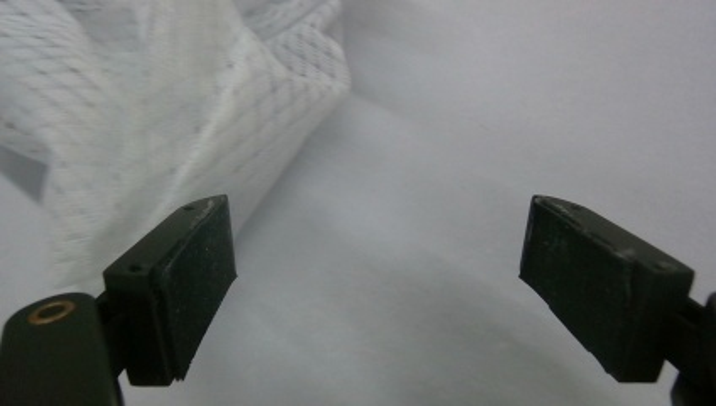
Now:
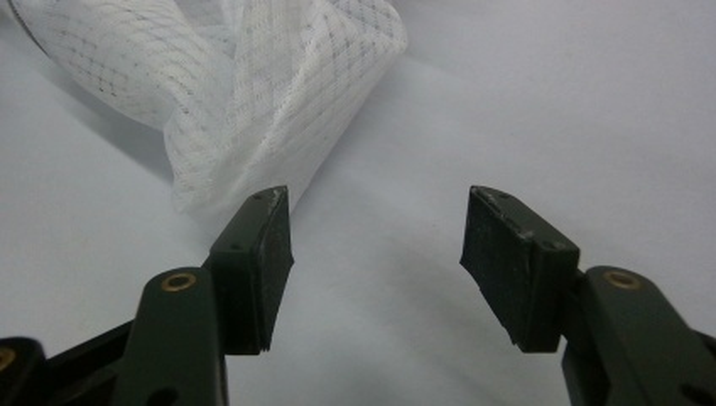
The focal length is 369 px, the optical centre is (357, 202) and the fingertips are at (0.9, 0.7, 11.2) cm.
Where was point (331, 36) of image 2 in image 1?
[253, 80]
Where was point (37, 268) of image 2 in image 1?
out of view
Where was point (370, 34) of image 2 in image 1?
[304, 77]
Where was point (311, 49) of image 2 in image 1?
[227, 96]
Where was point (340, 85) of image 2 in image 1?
[264, 135]
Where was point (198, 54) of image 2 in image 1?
[92, 94]
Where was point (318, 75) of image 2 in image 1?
[234, 126]
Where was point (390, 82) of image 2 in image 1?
[334, 126]
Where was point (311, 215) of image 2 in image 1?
[251, 255]
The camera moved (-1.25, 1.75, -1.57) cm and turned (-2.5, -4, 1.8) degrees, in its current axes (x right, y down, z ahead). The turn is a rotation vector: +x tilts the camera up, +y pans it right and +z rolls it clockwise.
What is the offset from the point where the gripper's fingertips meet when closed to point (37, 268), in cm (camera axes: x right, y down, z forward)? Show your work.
Match in image 1: out of view, so can't triangulate
Estimated depth ≈ 16.1 cm
Right of the camera = (x − centre x) × depth ÷ focal length = (37 − 357) × 16.1 ÷ 369 = -14.0 cm
Down from the camera = (y − centre y) × depth ÷ focal length = (268 − 202) × 16.1 ÷ 369 = 2.9 cm
Offset = (right, down, depth) − fingertips = (-14.0, 2.9, 16.1) − (0.9, 0.7, 11.2) = (-14.9, 2.2, 4.9) cm
Between the fingers? no
